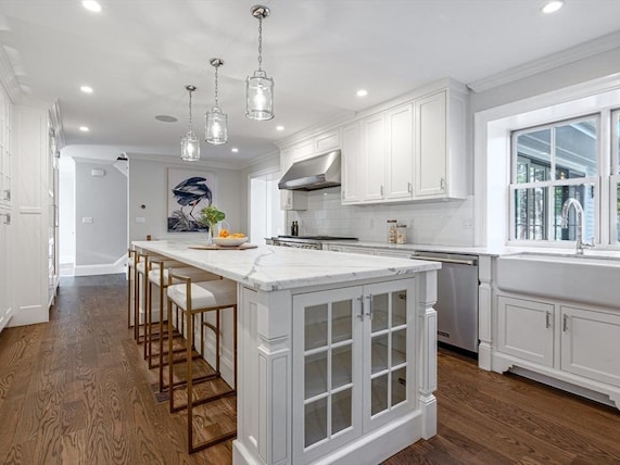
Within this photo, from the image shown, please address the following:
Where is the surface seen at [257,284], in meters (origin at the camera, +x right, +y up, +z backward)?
(-0.18, -0.18, -1.23)

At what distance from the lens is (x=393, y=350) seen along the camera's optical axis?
166cm

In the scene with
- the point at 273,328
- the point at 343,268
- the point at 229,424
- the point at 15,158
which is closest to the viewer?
the point at 273,328

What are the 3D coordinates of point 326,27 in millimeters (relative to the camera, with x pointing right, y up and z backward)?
(109, 1374, -2363)

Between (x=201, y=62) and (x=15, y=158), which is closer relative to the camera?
(x=201, y=62)

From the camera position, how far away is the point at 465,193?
334 cm

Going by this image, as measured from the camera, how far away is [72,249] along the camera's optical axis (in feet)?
29.4

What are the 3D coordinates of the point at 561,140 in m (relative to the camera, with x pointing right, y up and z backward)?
(2.21, 0.80, -3.08)

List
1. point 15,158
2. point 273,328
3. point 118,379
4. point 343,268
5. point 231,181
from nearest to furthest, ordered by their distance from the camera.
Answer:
point 273,328 < point 343,268 < point 118,379 < point 15,158 < point 231,181

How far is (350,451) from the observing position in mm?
1456

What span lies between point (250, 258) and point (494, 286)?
5.96ft

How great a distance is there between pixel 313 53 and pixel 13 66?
8.39 feet

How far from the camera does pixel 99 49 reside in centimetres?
270

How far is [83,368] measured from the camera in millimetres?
2549

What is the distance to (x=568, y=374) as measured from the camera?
7.15ft

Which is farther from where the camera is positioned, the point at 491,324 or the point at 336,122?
the point at 336,122

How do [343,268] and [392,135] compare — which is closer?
[343,268]

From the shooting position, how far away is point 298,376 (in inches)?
53.0

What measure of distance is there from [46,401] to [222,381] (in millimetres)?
1005

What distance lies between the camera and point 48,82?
3283 millimetres

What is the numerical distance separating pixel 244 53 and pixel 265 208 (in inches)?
203

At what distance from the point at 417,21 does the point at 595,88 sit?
142 cm

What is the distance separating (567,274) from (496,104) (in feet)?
5.65
